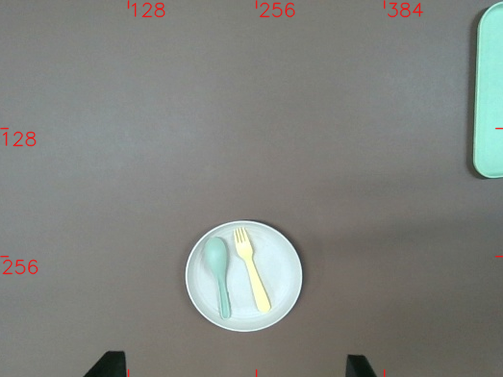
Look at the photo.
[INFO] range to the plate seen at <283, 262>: 65.1 cm
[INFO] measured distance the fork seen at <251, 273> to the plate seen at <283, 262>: 5.9 cm
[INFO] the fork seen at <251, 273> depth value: 65.1 cm
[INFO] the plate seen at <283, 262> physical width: 19.9 cm
